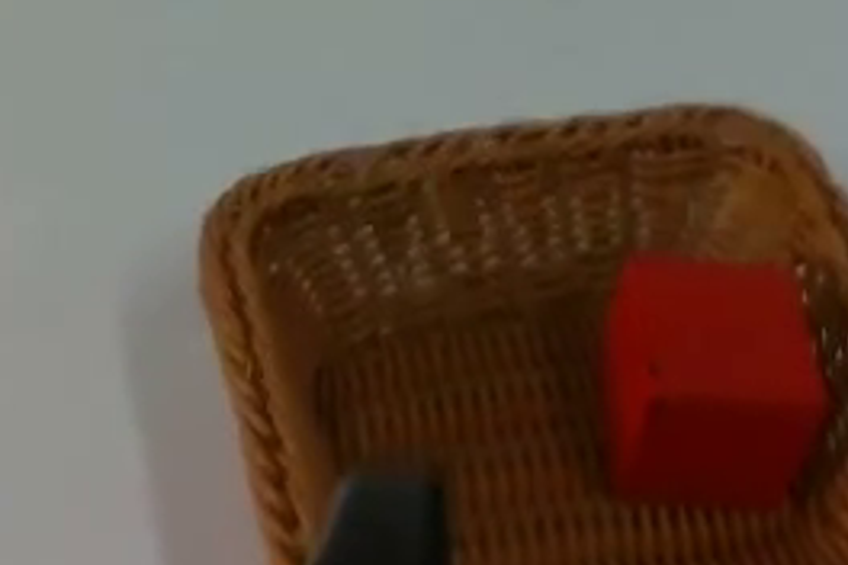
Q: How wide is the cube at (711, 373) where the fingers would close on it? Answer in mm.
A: 67 millimetres
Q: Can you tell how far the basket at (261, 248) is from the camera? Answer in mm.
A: 565 millimetres
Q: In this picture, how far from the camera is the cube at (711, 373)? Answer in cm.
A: 53 centimetres
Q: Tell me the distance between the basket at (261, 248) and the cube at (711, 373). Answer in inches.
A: 5 inches
